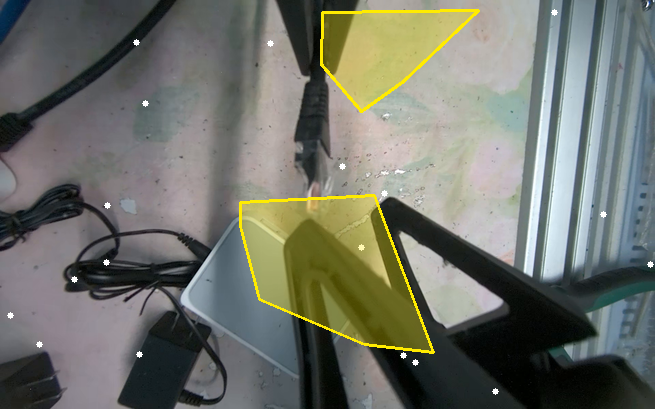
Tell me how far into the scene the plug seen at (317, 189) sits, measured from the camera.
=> Depth: 6.9 cm.
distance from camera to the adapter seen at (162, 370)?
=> Looks like 14.9 cm.
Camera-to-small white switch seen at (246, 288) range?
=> It's about 15.3 cm away.
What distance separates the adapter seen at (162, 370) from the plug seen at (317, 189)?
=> Estimated: 16.9 cm.
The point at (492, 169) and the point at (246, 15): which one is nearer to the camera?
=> The point at (246, 15) is in front.
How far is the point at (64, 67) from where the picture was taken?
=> About 15.3 cm.
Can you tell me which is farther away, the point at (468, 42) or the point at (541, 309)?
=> The point at (468, 42).
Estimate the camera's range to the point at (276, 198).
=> 17.3 cm, roughly.
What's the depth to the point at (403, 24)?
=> Estimated at 17.3 cm.
